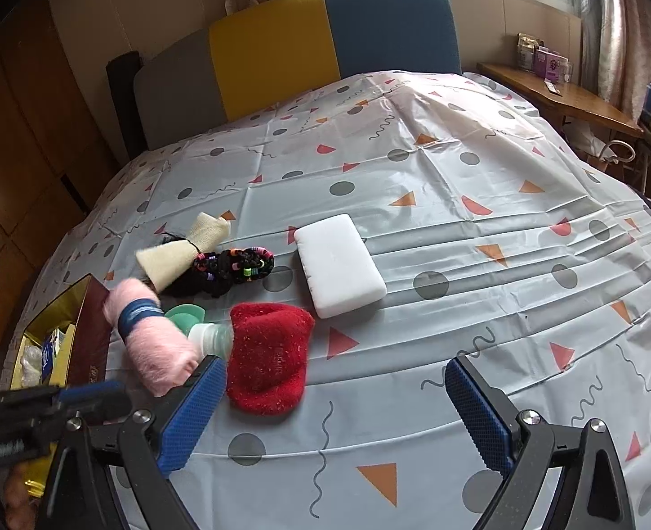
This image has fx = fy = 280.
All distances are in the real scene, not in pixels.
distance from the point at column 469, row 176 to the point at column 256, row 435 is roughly 14 inches
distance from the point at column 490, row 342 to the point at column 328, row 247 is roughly 6 inches
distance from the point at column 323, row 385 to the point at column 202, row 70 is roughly 38 inches
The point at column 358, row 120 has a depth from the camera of 17 inches.
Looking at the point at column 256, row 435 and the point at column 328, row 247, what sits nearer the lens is the point at column 256, row 435.
